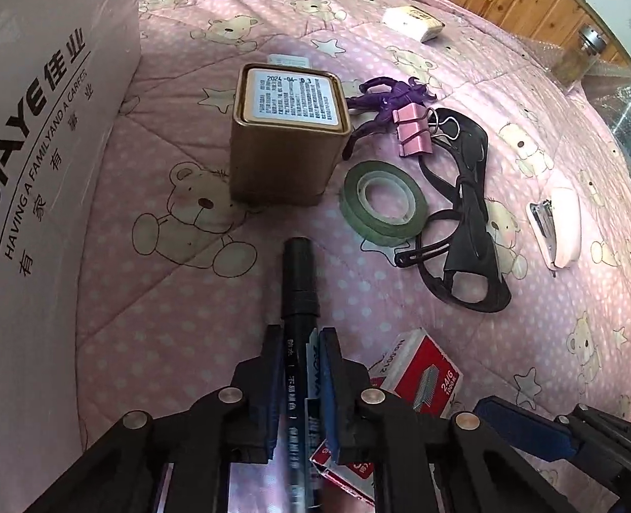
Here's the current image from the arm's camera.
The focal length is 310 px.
Question: depth from camera for the marker located at (298, 297)
A rough figure will do. Tell me briefly.
Answer: The marker located at (298, 297) sits about 12 centimeters away.

Question: the depth at the surface at (288, 53)? A rough figure will do. Tell me briefly.
Answer: Estimated at 21 centimeters.

Question: From where this photo was taken, how far away is the surface at (160, 33)? A rough figure will do. Tell me briefly.
Answer: About 19 centimeters.

Question: Estimate how far the surface at (215, 228) lies from the marker located at (298, 297) in the physical scene. A rough figure will do. Tell me briefly.
Answer: My estimate is 5 centimeters.

Question: Is it the surface at (397, 231) or the surface at (392, 432) that's farther from the camera? Tell me briefly.
Answer: The surface at (397, 231) is more distant.

Question: How far does the surface at (395, 366) lie from the point of view of this shot? A rough figure will do. Tell me briefly.
Answer: I'd say 12 centimeters.

Question: The surface at (144, 204) — depth? A rough figure will do. Tell me briefly.
Answer: Estimated at 13 centimeters.

